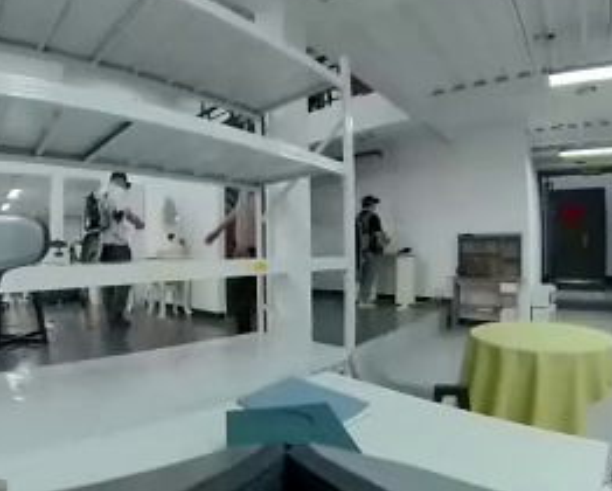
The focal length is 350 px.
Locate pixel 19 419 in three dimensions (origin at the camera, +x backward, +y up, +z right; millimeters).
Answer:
(-675, -437, -732)

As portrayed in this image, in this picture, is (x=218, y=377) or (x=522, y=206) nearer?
(x=218, y=377)

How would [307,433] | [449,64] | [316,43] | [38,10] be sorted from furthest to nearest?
[449,64] → [316,43] → [38,10] → [307,433]

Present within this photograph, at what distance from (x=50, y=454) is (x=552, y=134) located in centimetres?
568.2

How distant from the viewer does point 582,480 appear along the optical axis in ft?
1.08

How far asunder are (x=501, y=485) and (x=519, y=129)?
4895 mm

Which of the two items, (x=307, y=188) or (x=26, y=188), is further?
(x=26, y=188)

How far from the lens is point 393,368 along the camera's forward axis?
3.01 m

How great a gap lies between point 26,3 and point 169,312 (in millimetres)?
4062

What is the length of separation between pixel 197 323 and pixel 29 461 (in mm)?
3570

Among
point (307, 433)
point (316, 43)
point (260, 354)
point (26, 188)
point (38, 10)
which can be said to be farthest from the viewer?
point (26, 188)

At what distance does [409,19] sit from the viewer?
8.116 ft

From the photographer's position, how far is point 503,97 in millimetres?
3310

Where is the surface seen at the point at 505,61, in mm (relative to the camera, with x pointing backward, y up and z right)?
(-2895, 1733, 1870)

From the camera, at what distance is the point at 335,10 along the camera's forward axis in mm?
2255

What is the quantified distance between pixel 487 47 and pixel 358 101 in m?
1.76

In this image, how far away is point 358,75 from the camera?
2.86 metres

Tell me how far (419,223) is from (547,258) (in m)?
2.26

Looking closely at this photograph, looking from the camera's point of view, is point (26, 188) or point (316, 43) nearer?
point (316, 43)

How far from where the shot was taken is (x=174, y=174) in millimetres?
1532

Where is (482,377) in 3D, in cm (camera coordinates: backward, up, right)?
(-119.1, -48.6, 66.7)

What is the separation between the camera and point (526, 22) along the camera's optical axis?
2.28 metres

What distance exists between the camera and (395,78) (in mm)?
3206
